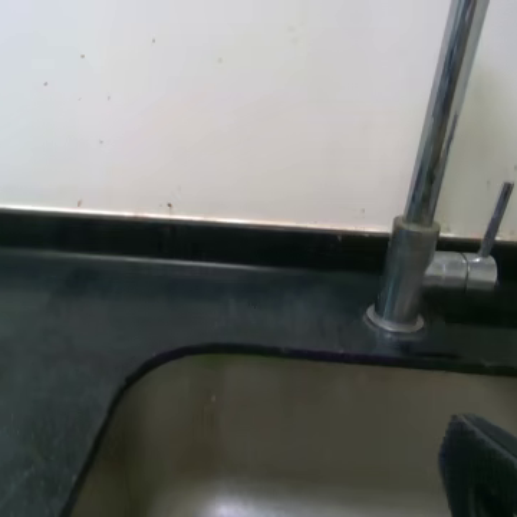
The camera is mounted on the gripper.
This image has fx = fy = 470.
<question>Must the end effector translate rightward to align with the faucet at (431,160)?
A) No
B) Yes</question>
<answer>B</answer>
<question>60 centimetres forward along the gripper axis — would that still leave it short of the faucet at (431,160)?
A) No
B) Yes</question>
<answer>A</answer>
